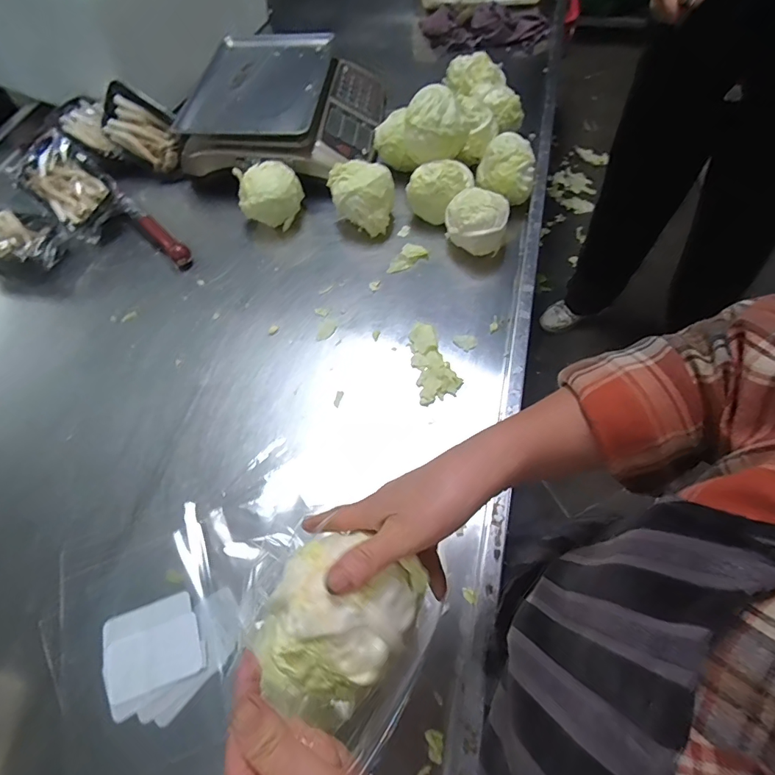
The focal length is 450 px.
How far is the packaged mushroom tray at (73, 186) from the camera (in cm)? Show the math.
Edges: (48, 130), (138, 220)
True size: about 22.2 cm
Size in the image = sqrt((138 - 48)^2 + (220 - 130)^2) = 127 px
Depth = focal length * true size / size in the image = 450 * 22.2 / 127 = 78.7 cm
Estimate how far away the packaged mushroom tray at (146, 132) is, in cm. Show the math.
Edges: (103, 105), (180, 152)
True size: about 16.9 cm
Size in the image = sqrt((180 - 103)^2 + (152 - 105)^2) = 90 px
Depth = focal length * true size / size in the image = 450 * 16.9 / 90 = 84.5 cm
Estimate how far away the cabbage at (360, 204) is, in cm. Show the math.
Edges: (371, 162), (371, 238)
True size: about 12.8 cm
Size in the image = 238 - 162 = 76 px
Depth = focal length * true size / size in the image = 450 * 12.8 / 76 = 75.8 cm
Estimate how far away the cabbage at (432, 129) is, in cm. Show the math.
Edges: (436, 83), (436, 160)
True size: about 12.5 cm
Size in the image = 160 - 83 = 77 px
Depth = focal length * true size / size in the image = 450 * 12.5 / 77 = 73.1 cm
